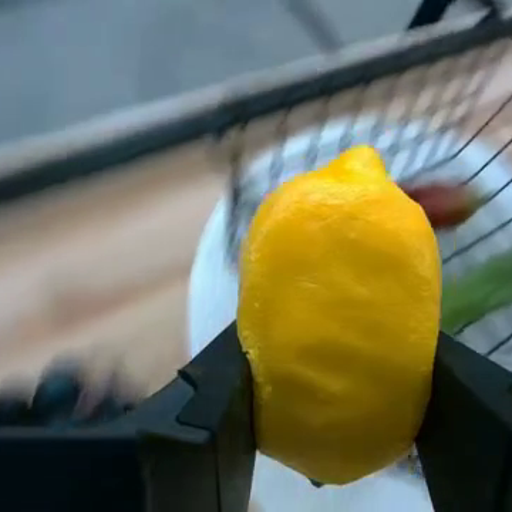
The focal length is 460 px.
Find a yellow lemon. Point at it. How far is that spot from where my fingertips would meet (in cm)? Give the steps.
Where the fingertips would meet: at (340, 340), depth ~ 11.0 cm
Yellow lemon: at (337, 286), depth ~ 7.9 cm
Ahead = object depth - fingertip depth = 7.9 - 11.0 = -3.1 cm
Right of the fingertips ~ -0.3 cm
Down from the fingertips ~ -1.4 cm
Total distance = sqrt(ahead**2 + right**2 + down**2) = sqrt((-3.1)**2 + (-0.3)**2 + (-1.4)**2) = 3.4 cm
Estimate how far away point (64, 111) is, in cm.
129.4
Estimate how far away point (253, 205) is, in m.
0.348
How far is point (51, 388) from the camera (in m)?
0.226
